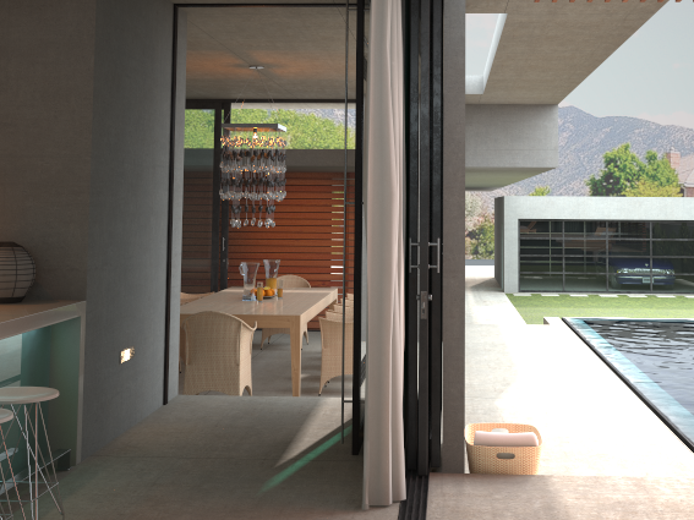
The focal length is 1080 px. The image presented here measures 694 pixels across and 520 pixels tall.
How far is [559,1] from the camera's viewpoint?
7.68m

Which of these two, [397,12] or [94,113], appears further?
[94,113]

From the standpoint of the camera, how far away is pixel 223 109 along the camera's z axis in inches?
605

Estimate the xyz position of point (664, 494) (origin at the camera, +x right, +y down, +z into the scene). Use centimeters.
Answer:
(163, 120, 572)

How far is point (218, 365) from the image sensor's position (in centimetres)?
933

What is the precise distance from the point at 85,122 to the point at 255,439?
7.29 ft

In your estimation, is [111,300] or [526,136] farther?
[526,136]

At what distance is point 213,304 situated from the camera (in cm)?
1099

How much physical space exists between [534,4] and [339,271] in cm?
1152

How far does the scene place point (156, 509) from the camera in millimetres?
5414

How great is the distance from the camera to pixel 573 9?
7954 millimetres

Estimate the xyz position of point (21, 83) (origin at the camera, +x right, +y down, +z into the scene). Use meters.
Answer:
(-1.90, -1.03, 6.31)

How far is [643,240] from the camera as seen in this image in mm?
31063

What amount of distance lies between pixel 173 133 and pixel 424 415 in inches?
126

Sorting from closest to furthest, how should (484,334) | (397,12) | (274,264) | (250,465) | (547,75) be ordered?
1. (397,12)
2. (250,465)
3. (547,75)
4. (484,334)
5. (274,264)

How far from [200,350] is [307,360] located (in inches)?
130

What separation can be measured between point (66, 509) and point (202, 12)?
4276 mm

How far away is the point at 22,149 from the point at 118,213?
78cm

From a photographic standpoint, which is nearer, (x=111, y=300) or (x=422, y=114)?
(x=422, y=114)

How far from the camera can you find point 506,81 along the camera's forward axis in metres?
12.7

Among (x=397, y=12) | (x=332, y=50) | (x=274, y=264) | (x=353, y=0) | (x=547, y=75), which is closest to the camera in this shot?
(x=397, y=12)

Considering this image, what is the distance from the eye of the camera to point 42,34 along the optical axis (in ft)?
20.6

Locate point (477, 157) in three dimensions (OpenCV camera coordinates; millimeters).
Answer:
(1909, -1491, 15666)
